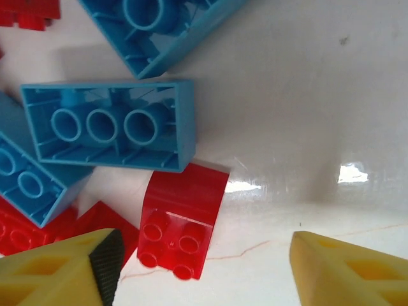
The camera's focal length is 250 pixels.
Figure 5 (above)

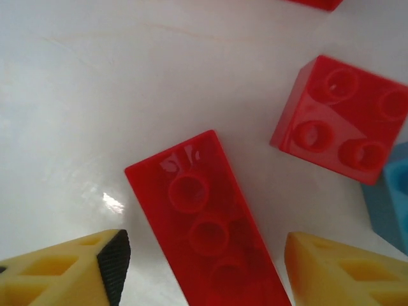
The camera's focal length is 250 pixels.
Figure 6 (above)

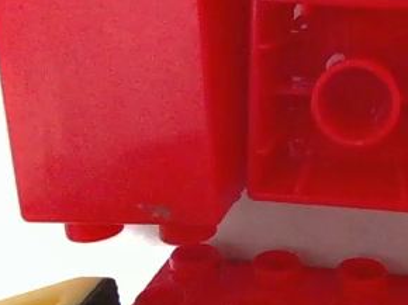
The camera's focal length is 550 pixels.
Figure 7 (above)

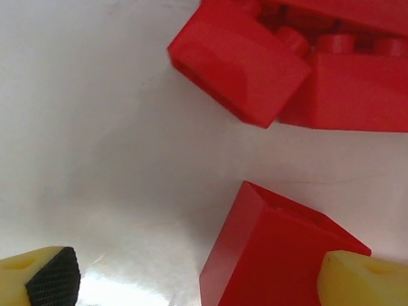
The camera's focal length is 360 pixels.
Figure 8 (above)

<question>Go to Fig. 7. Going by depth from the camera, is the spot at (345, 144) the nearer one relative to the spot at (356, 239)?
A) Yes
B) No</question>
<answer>A</answer>
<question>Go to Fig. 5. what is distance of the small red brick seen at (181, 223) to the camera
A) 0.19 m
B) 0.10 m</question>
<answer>B</answer>
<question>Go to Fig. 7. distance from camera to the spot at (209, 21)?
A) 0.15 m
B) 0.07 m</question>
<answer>B</answer>
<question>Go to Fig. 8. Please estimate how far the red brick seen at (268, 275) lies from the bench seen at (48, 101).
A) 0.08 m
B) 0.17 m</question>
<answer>A</answer>
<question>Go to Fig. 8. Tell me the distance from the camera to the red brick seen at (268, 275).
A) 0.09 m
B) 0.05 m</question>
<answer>A</answer>
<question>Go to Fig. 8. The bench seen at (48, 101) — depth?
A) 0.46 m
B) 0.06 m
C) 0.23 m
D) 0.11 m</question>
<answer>D</answer>
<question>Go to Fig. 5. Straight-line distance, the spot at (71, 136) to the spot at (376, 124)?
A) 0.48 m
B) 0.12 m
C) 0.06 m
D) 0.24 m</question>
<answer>B</answer>
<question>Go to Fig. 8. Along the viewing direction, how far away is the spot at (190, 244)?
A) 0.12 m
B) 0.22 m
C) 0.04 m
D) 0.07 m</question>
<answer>A</answer>
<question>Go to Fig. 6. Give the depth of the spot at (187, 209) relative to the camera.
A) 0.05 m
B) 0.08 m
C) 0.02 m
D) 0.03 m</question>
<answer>B</answer>
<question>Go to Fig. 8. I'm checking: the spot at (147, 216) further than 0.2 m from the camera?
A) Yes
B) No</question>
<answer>B</answer>
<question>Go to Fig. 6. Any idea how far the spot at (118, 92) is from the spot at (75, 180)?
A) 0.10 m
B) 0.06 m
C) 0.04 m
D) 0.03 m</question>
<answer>C</answer>
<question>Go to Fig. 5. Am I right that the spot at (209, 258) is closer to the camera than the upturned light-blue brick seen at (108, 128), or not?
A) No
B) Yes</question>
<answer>A</answer>
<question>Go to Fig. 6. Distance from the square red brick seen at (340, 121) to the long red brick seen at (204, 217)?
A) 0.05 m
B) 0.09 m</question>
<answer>A</answer>
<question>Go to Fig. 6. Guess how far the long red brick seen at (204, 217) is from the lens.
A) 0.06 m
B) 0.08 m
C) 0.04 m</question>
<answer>B</answer>
